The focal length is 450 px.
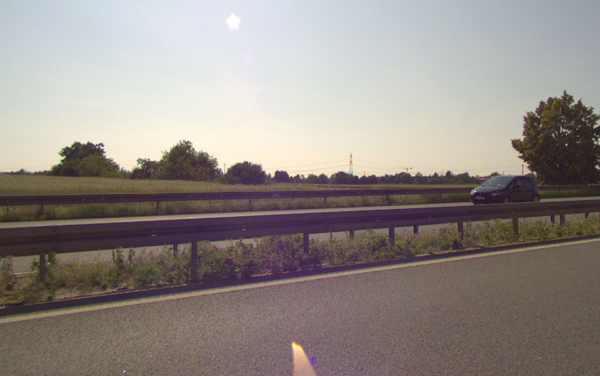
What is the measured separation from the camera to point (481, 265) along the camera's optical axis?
274 inches

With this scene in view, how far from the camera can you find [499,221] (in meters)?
11.0

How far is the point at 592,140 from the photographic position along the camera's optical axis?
3973cm

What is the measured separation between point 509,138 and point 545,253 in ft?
122

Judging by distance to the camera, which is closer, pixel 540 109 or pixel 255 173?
pixel 540 109

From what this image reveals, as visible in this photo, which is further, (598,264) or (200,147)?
(200,147)

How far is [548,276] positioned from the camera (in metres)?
6.42

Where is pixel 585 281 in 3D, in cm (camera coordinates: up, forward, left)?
(-116, 620, -372)

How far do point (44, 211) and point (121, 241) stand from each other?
10756 millimetres

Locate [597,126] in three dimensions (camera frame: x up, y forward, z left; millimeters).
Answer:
(5054, 39028, -24907)

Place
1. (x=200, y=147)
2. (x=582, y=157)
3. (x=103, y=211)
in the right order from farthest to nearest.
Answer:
1. (x=200, y=147)
2. (x=582, y=157)
3. (x=103, y=211)

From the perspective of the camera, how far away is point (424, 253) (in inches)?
303

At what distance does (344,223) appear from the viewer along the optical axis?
25.2ft

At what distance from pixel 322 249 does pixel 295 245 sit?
22.5 inches

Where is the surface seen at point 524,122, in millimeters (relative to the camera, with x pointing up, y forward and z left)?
(5758, 41249, -20061)

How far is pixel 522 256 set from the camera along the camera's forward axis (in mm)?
7764

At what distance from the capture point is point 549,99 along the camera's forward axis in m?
40.0

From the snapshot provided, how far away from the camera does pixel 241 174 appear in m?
45.4

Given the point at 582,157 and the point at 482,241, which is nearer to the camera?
the point at 482,241

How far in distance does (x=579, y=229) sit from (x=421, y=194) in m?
13.2

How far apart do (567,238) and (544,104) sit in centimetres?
3543

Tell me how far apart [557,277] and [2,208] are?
1529 cm

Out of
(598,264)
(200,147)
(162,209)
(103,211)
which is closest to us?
(598,264)
